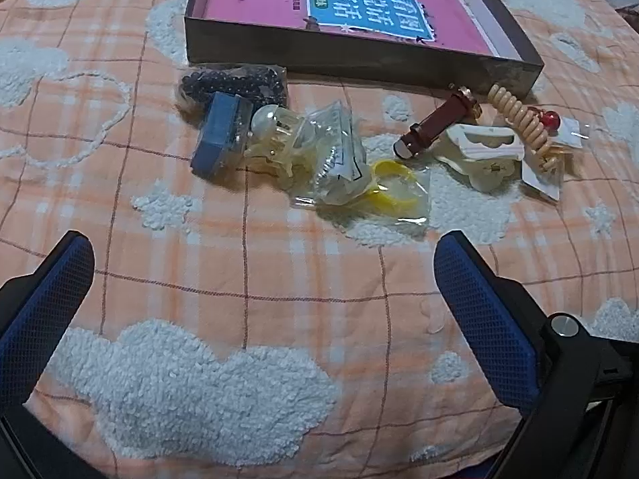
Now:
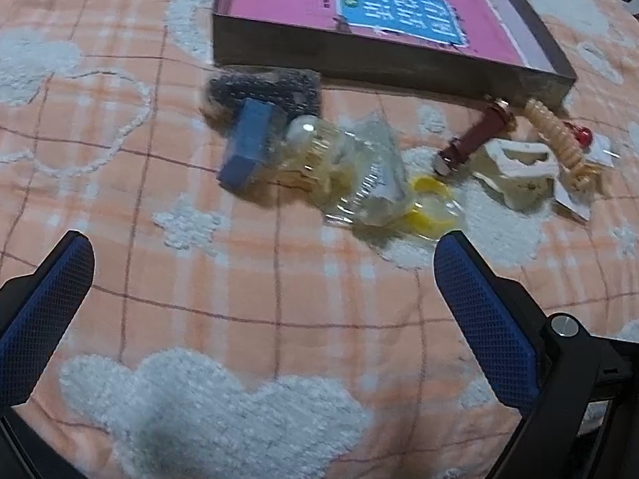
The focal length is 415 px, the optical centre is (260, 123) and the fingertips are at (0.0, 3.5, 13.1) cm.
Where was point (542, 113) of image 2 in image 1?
[505, 98]
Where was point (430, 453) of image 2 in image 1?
[404, 428]
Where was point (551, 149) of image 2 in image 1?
[517, 132]
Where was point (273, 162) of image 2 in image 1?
[239, 148]
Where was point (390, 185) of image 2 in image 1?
[348, 165]
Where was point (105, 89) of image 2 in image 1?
[89, 89]
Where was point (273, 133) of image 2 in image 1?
[239, 122]
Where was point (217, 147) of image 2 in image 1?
[191, 138]
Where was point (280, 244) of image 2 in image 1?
[248, 223]
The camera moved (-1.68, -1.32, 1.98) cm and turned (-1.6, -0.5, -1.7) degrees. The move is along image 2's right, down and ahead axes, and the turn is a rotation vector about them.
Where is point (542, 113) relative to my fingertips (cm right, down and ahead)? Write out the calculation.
Same point in image 1: (505, 98)
Lens distortion: too large to triangulate
Depth by eye ~ 24.6 cm
Right of the camera ~ 20.1 cm
Down from the camera ~ -0.7 cm
Offset = (right, down, depth) - fingertips = (20.1, -0.7, 24.6) - (0.0, 3.5, 13.1) = (20.1, -4.2, 11.5) cm
Between the fingers? no
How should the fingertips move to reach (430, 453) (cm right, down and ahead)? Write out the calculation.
Same point in image 1: (404, 428)
Lens distortion: too large to triangulate
Depth by eye ~ 15.3 cm
Right of the camera ~ 9.0 cm
Down from the camera ~ 17.5 cm
Offset = (right, down, depth) - fingertips = (9.0, 17.5, 15.3) - (0.0, 3.5, 13.1) = (9.0, 14.0, 2.2) cm
Between the fingers? no
